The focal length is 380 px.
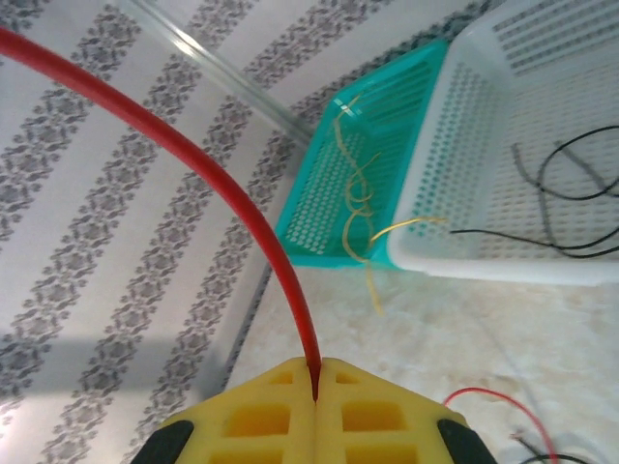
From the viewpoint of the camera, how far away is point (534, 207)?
0.41 metres

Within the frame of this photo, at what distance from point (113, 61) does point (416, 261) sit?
67.8 cm

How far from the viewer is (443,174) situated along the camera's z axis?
1.501 ft

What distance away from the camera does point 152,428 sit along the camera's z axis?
2.405ft

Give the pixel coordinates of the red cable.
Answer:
(223, 185)

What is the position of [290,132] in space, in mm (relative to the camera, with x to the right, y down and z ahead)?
(-46, -250, 924)

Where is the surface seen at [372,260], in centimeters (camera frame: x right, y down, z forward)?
(7.2, 2.8, 43.3)

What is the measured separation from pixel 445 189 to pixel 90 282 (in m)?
0.62

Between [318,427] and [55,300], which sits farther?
[55,300]

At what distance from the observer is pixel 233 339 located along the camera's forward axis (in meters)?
0.84

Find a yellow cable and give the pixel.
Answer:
[360,207]

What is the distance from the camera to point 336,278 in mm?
636

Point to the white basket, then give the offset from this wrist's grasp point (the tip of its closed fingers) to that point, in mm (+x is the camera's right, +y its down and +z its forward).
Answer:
(503,266), offset (156, -11, 213)

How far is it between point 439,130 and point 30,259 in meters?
0.67

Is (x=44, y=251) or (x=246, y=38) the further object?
(x=246, y=38)

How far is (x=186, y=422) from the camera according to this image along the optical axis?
0.06 m

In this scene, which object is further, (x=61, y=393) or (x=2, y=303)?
(x=61, y=393)

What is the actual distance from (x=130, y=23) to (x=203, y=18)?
0.14 m

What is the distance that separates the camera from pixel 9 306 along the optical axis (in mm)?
611

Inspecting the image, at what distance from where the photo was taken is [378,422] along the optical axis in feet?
0.23
